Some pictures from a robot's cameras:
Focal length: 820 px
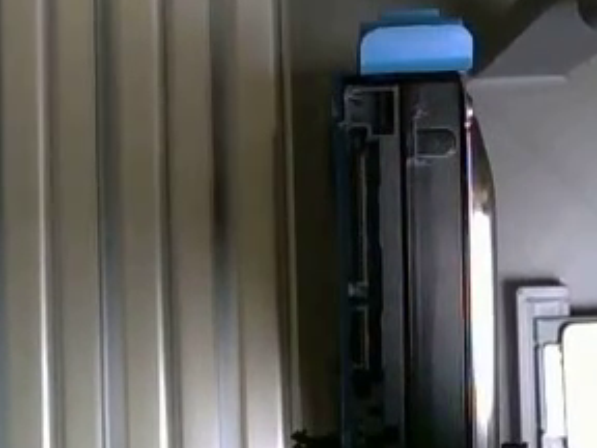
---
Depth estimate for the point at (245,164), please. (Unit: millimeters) Looks like 276 mm.
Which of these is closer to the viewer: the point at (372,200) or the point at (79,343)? The point at (372,200), I think.
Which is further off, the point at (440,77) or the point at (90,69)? Farther: the point at (90,69)
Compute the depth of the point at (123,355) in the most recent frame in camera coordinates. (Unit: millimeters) I'd estimate 283 mm.
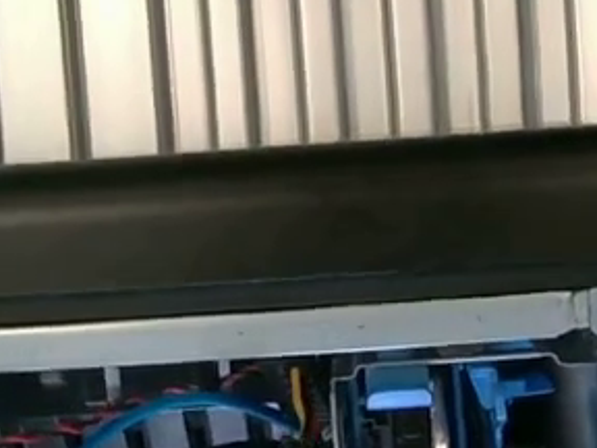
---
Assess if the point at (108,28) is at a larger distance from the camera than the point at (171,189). yes
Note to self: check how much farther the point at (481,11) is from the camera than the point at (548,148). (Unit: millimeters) Roughly 158 mm.
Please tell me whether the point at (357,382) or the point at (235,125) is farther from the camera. The point at (235,125) is more distant.
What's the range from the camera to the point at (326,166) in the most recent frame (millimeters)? Maybe 195 mm.
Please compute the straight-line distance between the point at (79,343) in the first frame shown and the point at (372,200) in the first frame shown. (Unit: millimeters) Close to 186 mm.
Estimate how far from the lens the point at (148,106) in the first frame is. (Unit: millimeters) Depth: 277 mm.
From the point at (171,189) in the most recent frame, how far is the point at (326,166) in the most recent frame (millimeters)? Approximately 38 mm.
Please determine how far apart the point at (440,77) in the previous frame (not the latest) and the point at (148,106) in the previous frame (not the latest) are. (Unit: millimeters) approx 174 mm
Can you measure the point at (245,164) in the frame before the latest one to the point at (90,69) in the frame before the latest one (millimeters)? About 62 mm.
